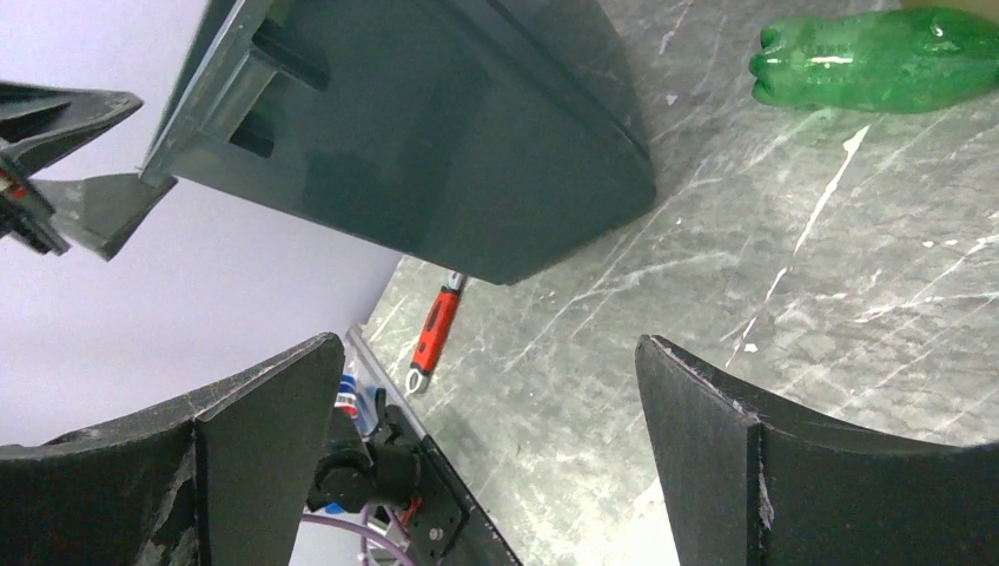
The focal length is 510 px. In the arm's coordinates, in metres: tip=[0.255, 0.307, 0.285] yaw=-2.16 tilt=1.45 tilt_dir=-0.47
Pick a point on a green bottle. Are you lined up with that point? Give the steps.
Green bottle: pixel (900, 61)
Spot straight below the gripper: (806, 468)
Offset right in the picture ≈ 0.131 m
Offset up in the picture ≈ 0.214 m
Picture right, in the arm's axes = (cos(yaw), sin(yaw)) = (cos(-2.16), sin(-2.16)) = (-0.556, -0.831)
Picture up, in the arm's axes = (-sin(yaw), cos(yaw)) = (0.831, -0.556)
Move = offset right × picture right + offset up × picture up = 0.131 × (-0.556, -0.831) + 0.214 × (0.831, -0.556) = (0.105, -0.228) m
Goal = tip + move = (0.255, 0.307) + (0.105, -0.228) = (0.360, 0.079) m
Length of the move = √(0.105² + (-0.228)²) = 0.251 m
Lined up (within 0.02 m)? 0.251 ≥ 0.02, so no
